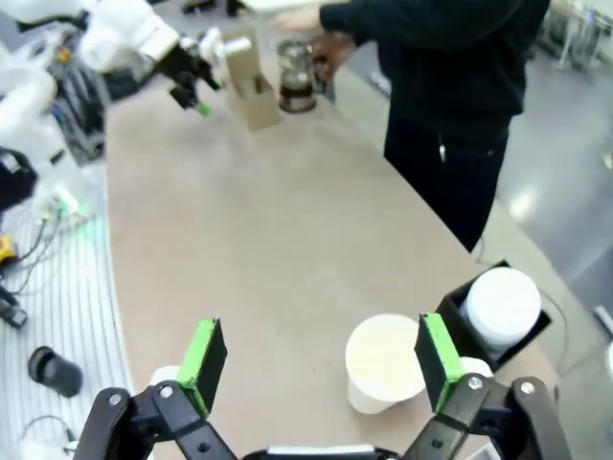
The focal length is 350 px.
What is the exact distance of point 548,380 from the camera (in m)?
0.429

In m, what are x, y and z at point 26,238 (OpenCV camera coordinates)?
(-0.856, 0.000, 0.822)

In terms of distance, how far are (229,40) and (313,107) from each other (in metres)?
0.280

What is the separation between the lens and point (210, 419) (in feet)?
1.411

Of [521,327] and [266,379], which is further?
[266,379]

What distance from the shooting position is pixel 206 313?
0.533 meters

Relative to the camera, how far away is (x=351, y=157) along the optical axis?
745 mm

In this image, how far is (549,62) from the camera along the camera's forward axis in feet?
10.903

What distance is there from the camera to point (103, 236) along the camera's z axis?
82.3 cm

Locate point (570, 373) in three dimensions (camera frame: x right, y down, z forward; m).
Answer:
(1.177, 0.602, 1.154)

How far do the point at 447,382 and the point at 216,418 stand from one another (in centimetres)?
42.9

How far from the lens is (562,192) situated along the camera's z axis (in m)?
1.885

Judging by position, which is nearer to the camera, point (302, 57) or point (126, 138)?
point (302, 57)

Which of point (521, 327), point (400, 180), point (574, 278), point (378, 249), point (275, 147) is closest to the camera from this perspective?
point (521, 327)

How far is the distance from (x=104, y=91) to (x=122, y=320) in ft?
7.136

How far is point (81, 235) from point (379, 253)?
0.784m

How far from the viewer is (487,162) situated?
658 mm

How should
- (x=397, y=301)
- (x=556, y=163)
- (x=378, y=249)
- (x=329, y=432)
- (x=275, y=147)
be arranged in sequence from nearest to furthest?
(x=329, y=432) → (x=397, y=301) → (x=378, y=249) → (x=275, y=147) → (x=556, y=163)

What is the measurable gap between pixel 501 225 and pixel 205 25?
3935 millimetres

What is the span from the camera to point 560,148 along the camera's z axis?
2.201 m

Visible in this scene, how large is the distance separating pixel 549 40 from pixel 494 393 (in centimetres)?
551.4

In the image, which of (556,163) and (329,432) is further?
(556,163)

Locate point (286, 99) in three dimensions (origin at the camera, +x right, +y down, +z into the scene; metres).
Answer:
(-0.050, -0.354, 0.844)
